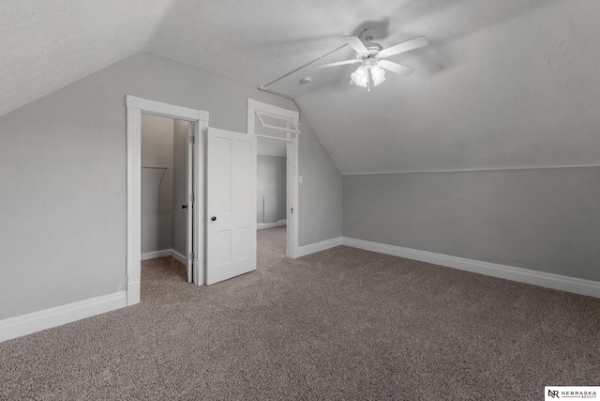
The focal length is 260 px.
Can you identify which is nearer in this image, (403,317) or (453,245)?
(403,317)

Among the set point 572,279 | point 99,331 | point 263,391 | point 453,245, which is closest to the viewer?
point 263,391

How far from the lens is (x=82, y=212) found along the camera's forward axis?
2.44 metres

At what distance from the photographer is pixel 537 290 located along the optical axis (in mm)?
3086

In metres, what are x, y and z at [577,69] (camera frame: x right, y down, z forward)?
(2.52, -1.18, 2.31)

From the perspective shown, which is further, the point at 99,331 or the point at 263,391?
the point at 99,331

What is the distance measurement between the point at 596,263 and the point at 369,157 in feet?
10.2

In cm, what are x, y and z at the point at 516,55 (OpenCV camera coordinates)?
(206, -137, 243)

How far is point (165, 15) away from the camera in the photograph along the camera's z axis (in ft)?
7.03

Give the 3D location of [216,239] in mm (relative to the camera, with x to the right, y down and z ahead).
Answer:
(-1067, 489, 3246)

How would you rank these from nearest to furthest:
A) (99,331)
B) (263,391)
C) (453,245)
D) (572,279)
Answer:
(263,391) < (99,331) < (572,279) < (453,245)

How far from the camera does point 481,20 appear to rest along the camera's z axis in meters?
2.22

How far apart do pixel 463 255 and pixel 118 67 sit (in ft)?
16.5

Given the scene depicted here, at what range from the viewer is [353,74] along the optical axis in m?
2.50

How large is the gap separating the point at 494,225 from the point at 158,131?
5.47 meters

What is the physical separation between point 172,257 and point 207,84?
2911mm

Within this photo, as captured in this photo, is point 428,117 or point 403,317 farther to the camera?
point 428,117

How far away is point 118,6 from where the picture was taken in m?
1.61

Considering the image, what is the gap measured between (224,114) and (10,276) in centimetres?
262

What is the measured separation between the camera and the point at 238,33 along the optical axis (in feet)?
7.93

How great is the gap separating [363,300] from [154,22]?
332cm

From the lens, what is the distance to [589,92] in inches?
95.4

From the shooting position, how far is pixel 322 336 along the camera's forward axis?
2.12 m
